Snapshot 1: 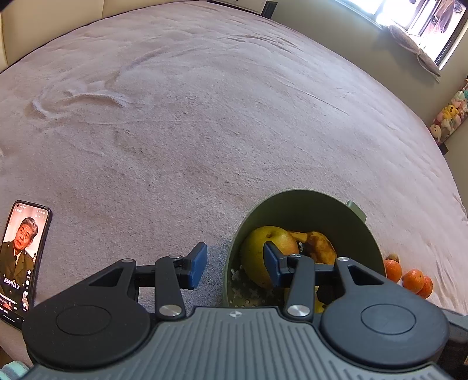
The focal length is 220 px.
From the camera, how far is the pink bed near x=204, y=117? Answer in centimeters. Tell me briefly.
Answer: Estimated at 35.9 centimeters.
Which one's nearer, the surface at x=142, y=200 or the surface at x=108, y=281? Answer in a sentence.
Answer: That would be the surface at x=108, y=281.
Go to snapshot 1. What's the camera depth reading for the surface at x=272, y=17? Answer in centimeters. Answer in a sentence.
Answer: The depth is 158.0 centimeters.
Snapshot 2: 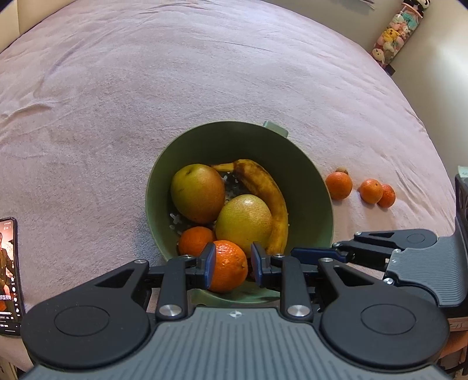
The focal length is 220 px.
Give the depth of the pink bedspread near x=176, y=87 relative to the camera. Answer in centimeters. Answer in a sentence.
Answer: The depth is 35.9 centimeters.
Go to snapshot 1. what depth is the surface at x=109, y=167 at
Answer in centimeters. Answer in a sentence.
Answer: The surface at x=109, y=167 sits about 25.6 centimeters away.
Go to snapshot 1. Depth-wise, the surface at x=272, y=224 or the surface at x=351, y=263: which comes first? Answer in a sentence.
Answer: That's the surface at x=351, y=263.
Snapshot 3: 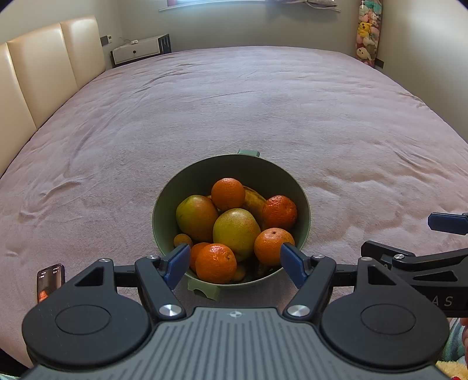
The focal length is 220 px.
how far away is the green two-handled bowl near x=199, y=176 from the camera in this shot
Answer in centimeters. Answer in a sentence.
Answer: The camera is 32.8 centimeters from the green two-handled bowl near x=199, y=176.
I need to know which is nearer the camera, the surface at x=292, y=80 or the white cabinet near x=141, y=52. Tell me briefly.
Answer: The surface at x=292, y=80, by the look of it.
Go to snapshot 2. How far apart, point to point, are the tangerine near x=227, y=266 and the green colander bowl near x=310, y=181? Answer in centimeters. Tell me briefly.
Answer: Approximately 15.1 centimeters.
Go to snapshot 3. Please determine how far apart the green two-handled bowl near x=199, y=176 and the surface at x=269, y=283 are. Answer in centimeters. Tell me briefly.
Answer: roughly 18.6 centimeters
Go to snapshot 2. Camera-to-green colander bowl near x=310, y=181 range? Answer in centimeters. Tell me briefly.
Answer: Estimated at 25.7 centimeters.
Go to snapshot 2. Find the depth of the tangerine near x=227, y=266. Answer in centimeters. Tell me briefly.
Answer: Somewhere near 17.0 centimeters.
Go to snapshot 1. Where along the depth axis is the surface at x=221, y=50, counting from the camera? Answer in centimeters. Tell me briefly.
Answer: Around 56.0 centimeters.
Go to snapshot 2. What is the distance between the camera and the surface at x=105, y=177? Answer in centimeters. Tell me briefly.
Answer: About 24.9 centimeters from the camera.
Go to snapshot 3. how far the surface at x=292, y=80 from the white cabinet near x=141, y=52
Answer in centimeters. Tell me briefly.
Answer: approx 154.7 centimeters
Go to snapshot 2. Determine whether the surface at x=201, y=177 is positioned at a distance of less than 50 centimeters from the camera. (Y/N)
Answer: Y
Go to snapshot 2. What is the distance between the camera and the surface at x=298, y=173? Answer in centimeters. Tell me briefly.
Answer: 26.7 centimeters from the camera.
